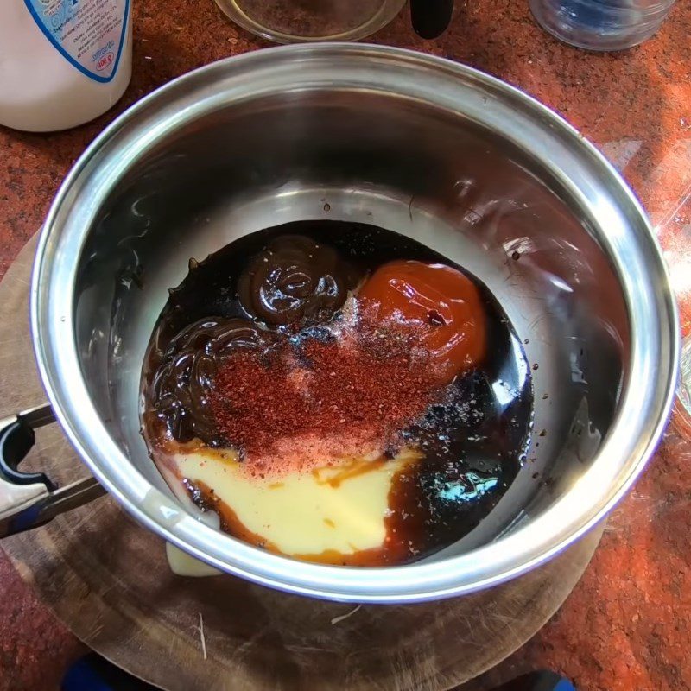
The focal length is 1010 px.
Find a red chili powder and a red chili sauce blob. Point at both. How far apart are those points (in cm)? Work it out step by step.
Red chili powder: pixel (320, 398), depth ~ 35.5 cm
Red chili sauce blob: pixel (431, 311), depth ~ 36.9 cm
Offset in the image plane ~ 5.1 cm
Depth offset = 36.9 - 35.5 = 1.4 cm
Straight-line distance = sqrt(offset in the image plane**2 + depth offset**2) = sqrt(5.1**2 + 1.4**2) = 5.3 cm
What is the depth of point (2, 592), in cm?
33.2
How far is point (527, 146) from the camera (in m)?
0.333
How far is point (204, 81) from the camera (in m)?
0.328
